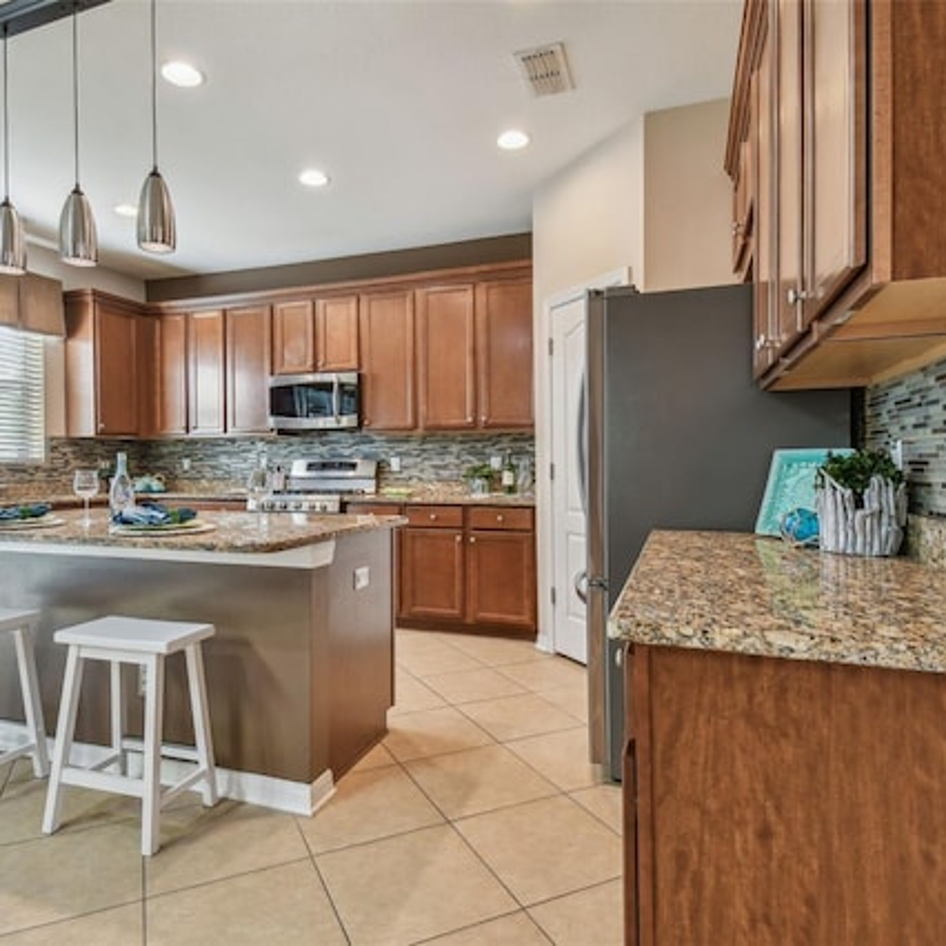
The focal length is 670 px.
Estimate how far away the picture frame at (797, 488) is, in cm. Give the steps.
Opposite edges: (756, 533), (852, 449)
Actual size: about 39.1 cm
Size in the image = sqrt((852 - 756)^2 + (533 - 449)^2) = 128 px
Distance = focal length * actual size / size in the image = 670 * 39.1 / 128 = 204.7 cm
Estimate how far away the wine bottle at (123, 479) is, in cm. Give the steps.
Opposite edges: (117, 452), (127, 509)
Actual size: about 21.8 cm
Size in the image = sqrt((127 - 117)^2 + (509 - 452)^2) = 58 px
Distance = focal length * actual size / size in the image = 670 * 21.8 / 58 = 251.8 cm
